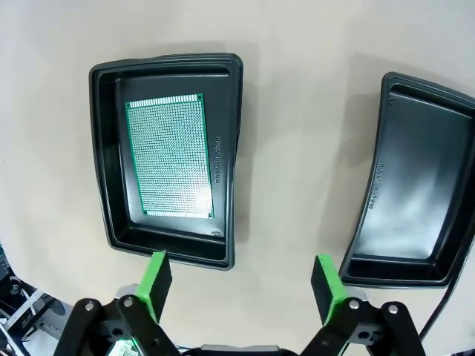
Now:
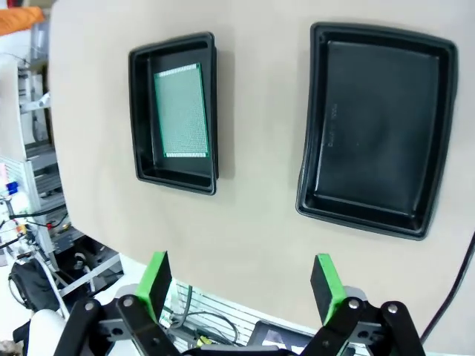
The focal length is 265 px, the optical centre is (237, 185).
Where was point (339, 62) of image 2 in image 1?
[393, 116]
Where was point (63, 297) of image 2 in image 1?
[8, 330]
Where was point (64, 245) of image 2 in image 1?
[1, 273]
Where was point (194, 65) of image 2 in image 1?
[194, 96]
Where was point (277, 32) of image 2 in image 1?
[323, 66]
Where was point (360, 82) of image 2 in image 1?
[410, 140]
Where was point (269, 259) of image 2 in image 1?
[284, 316]
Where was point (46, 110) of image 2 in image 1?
out of view
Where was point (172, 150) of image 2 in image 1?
[157, 208]
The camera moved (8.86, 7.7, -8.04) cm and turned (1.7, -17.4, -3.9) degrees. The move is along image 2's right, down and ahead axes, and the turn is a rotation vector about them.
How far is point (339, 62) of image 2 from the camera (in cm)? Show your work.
Match in image 1: (393, 116)
Lens distortion: too large to triangulate
Depth ≈ 22.7 cm
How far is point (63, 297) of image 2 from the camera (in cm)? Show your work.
Match in image 1: (8, 330)
Lens distortion: too large to triangulate
Depth ≈ 151.5 cm
